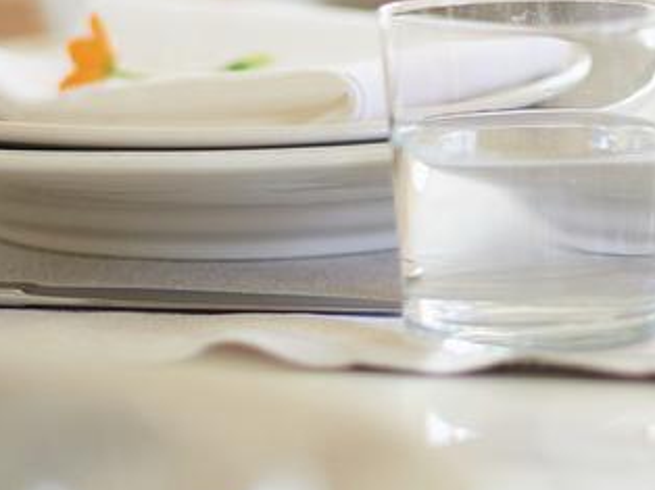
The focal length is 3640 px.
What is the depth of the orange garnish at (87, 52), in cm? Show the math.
Endpoints: (91, 13), (91, 85)
Actual size ≈ 2.3 cm
Size in pixels = 85 - 13 = 72 px
Distance from the camera = focal length * actual size / size in pixels = 3640 * 2.3 / 72 = 116.3 cm
